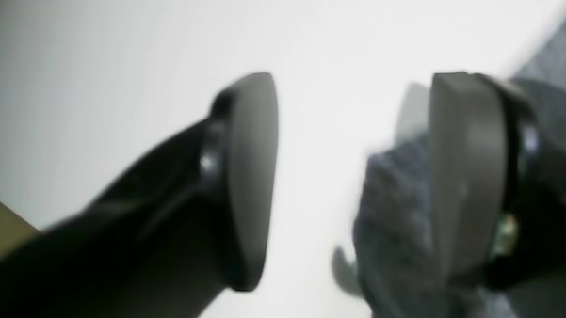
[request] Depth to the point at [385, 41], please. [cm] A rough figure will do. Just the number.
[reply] 18
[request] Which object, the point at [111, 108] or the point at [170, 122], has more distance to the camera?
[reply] point at [111, 108]
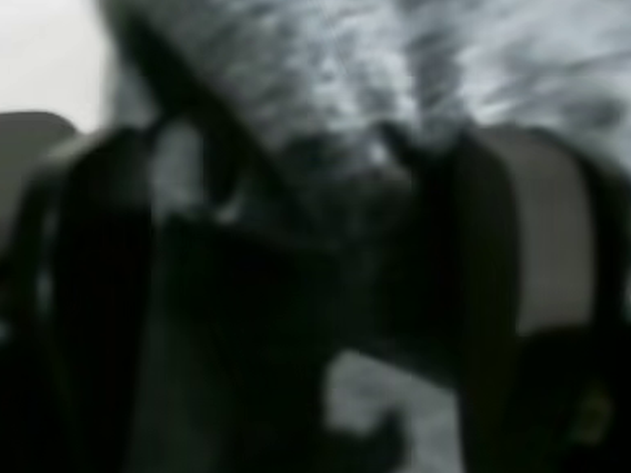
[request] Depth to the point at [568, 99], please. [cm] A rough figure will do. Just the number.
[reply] 15
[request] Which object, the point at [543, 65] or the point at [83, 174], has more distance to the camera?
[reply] point at [543, 65]
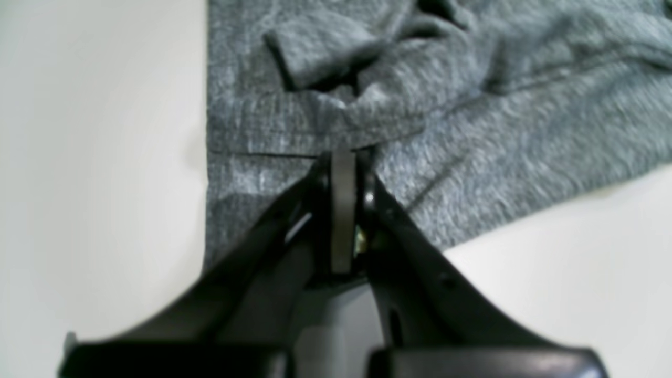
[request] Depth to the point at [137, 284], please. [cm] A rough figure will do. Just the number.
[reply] 13
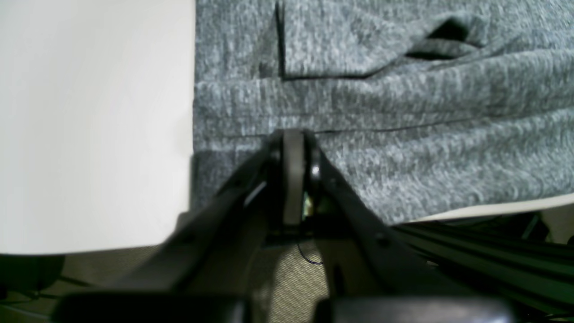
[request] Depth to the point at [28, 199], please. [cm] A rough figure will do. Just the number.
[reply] 11
